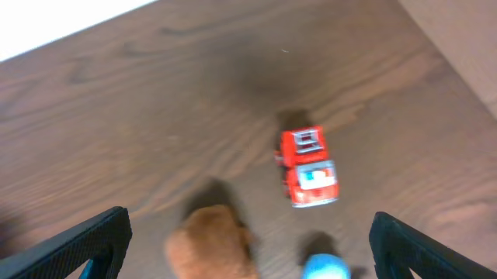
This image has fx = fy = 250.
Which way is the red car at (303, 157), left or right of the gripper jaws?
Right
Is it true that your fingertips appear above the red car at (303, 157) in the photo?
No
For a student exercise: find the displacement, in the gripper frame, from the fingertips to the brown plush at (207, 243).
Left: 4.4 cm, then down: 15.5 cm, then forward: 13.6 cm
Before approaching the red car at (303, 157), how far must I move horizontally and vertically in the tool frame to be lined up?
Right: 6.5 cm, then down: 7.1 cm
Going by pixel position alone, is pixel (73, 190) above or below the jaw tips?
Above
